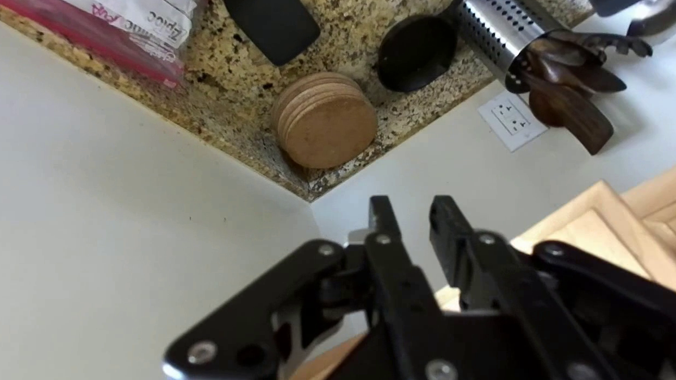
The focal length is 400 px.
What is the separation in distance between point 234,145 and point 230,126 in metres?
0.047

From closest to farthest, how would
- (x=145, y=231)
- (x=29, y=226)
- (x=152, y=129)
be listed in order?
(x=29, y=226), (x=145, y=231), (x=152, y=129)

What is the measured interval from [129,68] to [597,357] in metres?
0.566

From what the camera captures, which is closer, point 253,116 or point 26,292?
point 26,292

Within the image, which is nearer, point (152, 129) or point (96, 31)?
point (96, 31)

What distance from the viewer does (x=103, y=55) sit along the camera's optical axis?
0.481 meters

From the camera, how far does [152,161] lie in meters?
0.494

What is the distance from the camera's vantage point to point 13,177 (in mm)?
333

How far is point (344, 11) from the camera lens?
2.104ft

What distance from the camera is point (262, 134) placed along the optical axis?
785 mm

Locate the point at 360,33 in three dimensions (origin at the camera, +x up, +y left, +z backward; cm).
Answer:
(26.7, -3.9, -68.4)

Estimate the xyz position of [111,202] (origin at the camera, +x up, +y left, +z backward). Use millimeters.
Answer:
(-13, 227, -404)

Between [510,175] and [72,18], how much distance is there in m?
0.640

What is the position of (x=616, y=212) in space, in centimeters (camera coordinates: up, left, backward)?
(-1.5, -18.3, -26.0)

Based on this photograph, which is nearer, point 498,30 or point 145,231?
point 145,231

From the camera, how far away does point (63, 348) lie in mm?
290

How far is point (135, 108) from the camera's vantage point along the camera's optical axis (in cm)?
52.7

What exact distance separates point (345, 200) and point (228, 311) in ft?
2.357

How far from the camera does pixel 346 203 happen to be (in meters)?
0.807

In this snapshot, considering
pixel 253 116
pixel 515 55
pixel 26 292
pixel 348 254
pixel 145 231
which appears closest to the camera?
pixel 348 254

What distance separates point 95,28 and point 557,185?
2.174 ft

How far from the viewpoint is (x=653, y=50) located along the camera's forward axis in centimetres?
61.8

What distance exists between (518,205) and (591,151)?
13.0 centimetres
